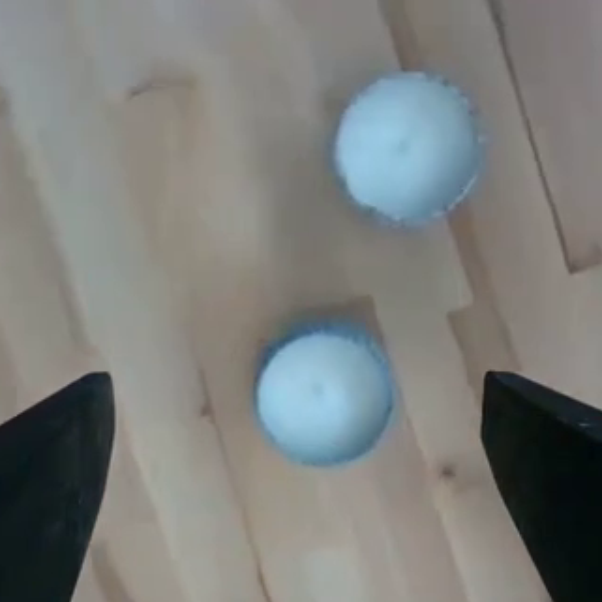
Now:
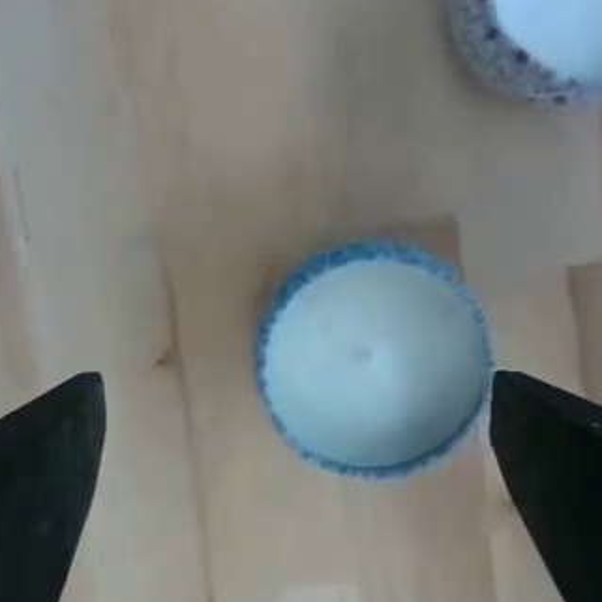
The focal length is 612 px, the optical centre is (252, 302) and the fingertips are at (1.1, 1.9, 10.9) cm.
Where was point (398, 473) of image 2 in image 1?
[350, 460]
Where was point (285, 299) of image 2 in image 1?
[266, 365]
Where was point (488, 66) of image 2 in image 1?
[361, 212]
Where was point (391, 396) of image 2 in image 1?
[339, 413]
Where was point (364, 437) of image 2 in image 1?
[328, 443]
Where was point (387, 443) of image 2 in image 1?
[343, 444]
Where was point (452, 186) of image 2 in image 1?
[362, 278]
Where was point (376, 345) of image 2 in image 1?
[326, 382]
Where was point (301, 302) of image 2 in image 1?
[275, 366]
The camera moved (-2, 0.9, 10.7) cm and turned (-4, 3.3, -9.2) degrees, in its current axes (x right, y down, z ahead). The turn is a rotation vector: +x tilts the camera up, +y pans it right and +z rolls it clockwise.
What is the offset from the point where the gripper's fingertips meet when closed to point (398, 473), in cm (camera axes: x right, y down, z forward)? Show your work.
In image 1: (350, 460)
Lens distortion: small
Corrected for the turn = (350, 460) rotated by (4, -3.3, 9.2) degrees = (291, 425)
Shift in x = 291 - 398 = -107 px
Pixels from centre = 291 - 252 = 39 px
Depth = (focal length * move right - pixels from centre * move ahead) / shift = (612 * (-2) - 39 * 10.7) / (-107) = (-1224 - 417.3) / (-107) = -1641.3 / (-107) = 15.3 cm
Right of the camera = (x - centre x) * depth / focal length = (398 - 252) * 15.3 / 612 = 3.7 cm
Down from the camera = (y - centre y) * depth / focal length = (473 - 302) * 15.3 / 612 = 4.3 cm
From the fingertips = (right, down, depth) - fingertips = (3.7, 4.3, 15.3) - (1.1, 1.9, 10.9) = (2.6, 2.4, 4.4) cm
Would the fingertips close on that exact spot? no
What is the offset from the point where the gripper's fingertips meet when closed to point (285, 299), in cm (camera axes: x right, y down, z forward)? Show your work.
In image 1: (266, 365)
Lens distortion: small
Corrected for the turn = (266, 365) rotated by (4, -3.3, 9.2) degrees = (224, 321)
Shift in x = 224 - 285 = -61 px
Pixels from centre = 224 - 252 = -28 px
Depth = (focal length * move right - pixels from centre * move ahead) / shift = (612 * (-2) - (-28) * 10.7) / (-61) = (-1224 - (-299.6)) / (-61) = -924.4 / (-61) = 15.2 cm
Right of the camera = (x - centre x) * depth / focal length = (285 - 252) * 15.2 / 612 = 0.8 cm
Down from the camera = (y - centre y) * depth / focal length = (299 - 302) * 15.2 / 612 = -0.1 cm
From the fingertips = (right, down, depth) - fingertips = (0.8, -0.1, 15.2) - (1.1, 1.9, 10.9) = (-0.3, -2.0, 4.3) cm
Would the fingertips close on that exact spot? no
